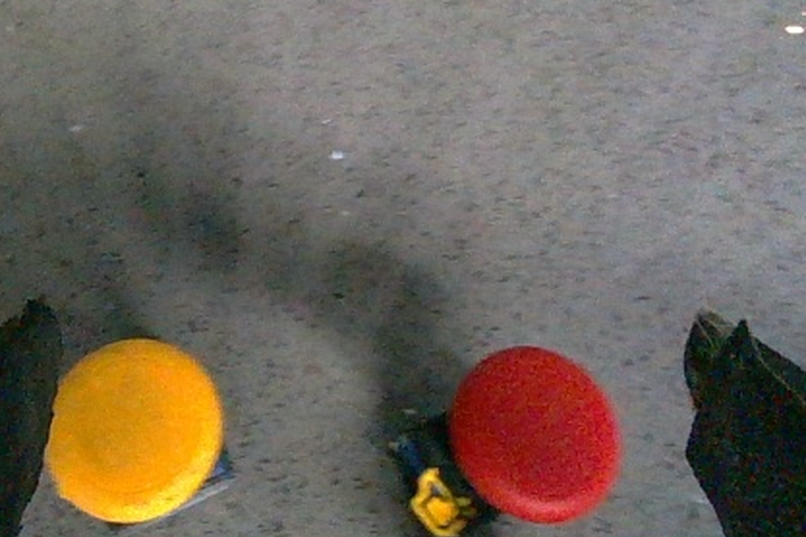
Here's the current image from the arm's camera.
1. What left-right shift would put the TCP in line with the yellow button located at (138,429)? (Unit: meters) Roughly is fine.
Left 0.04 meters
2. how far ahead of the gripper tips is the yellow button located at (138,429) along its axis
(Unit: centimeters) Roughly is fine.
~3 centimeters
